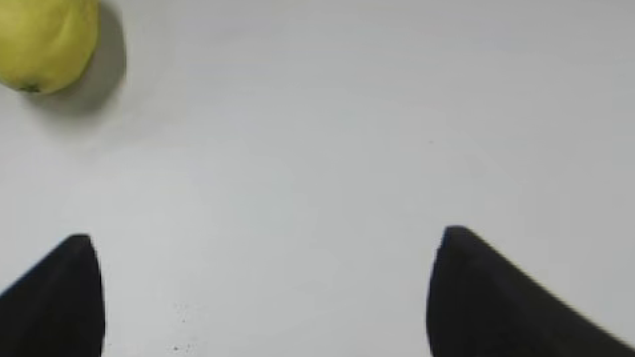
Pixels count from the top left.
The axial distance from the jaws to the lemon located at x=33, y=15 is 22.5cm.
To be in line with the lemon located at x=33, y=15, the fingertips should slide 11.1cm to the left.
